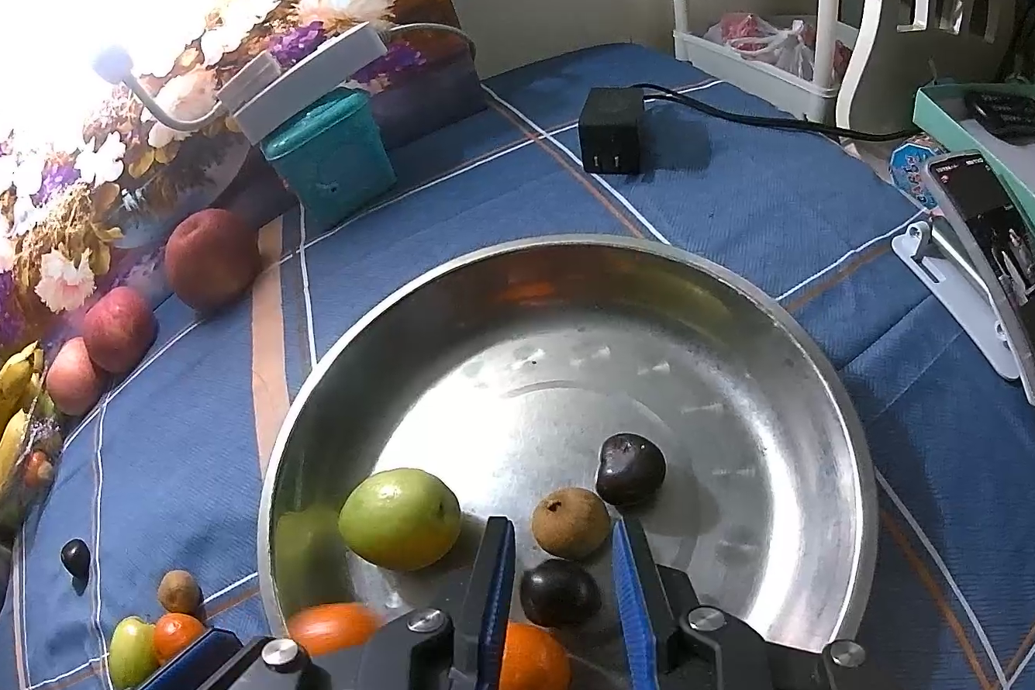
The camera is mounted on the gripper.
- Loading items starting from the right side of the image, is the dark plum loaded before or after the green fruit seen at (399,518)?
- before
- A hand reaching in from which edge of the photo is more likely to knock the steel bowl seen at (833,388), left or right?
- right
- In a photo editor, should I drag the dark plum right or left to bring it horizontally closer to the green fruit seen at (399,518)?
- left
